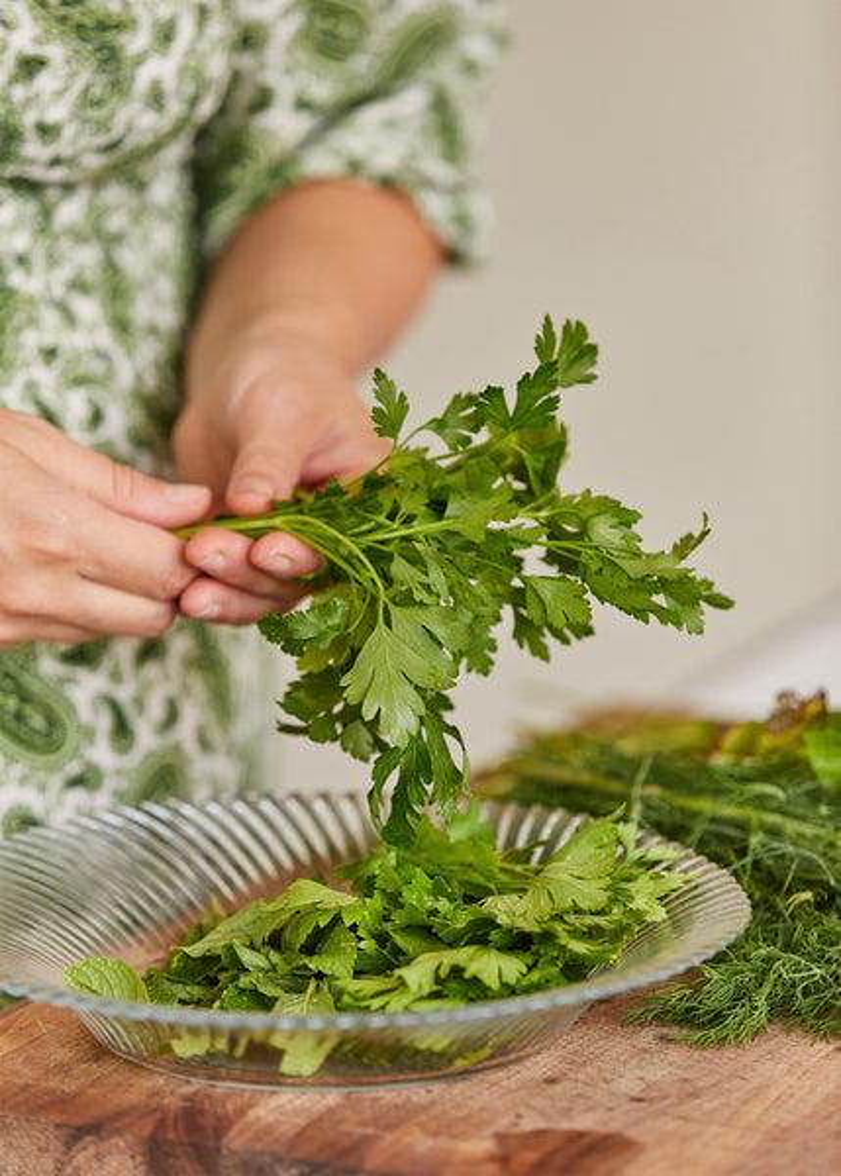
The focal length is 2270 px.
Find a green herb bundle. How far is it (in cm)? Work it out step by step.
Position in the image: (455, 577)
Edges: (318, 741), (596, 349)
Size in pixels = sqrt((596 - 318)^2 + (741 - 349)^2) = 481 px
Actual size: about 16.0 cm
Distance = focal length * actual size / size in pixels = 2270 * 16.0 / 481 = 75.5 cm
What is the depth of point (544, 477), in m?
0.80
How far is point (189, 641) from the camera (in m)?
1.00
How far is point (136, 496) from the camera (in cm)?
82.5
